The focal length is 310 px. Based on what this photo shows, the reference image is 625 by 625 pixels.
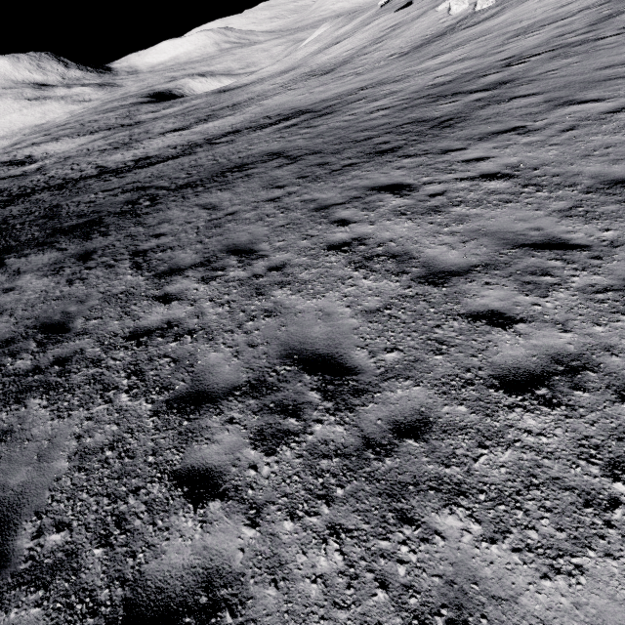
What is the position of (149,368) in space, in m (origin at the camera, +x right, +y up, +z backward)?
(-2.53, -0.87, -4.86)

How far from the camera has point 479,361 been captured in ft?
12.2

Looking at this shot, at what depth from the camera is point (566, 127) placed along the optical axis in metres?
8.02

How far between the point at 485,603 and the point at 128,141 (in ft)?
185

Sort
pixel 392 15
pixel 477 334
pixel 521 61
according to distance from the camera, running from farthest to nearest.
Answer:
pixel 392 15 > pixel 521 61 > pixel 477 334

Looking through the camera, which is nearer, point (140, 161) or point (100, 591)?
point (100, 591)

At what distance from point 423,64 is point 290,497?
27.6 metres

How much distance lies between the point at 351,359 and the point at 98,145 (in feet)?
209

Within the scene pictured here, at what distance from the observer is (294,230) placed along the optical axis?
293 inches

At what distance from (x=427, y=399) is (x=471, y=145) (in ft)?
27.6

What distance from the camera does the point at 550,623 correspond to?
212 cm

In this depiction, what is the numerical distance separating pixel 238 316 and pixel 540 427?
171 inches

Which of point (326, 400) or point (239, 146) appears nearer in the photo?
point (326, 400)

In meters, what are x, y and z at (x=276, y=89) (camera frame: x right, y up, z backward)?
(-4.89, 30.64, -42.91)

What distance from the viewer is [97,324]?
6141 millimetres

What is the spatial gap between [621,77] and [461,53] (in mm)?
14041

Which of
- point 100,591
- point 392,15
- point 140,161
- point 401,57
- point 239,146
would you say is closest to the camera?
point 100,591

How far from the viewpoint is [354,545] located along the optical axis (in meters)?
2.64

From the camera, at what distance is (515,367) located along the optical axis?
3.57 metres

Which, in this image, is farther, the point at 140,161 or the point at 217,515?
the point at 140,161

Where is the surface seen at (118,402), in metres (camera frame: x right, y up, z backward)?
(-2.76, -1.28, -4.44)

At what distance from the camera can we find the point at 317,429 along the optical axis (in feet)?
11.5

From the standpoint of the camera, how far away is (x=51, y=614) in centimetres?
269
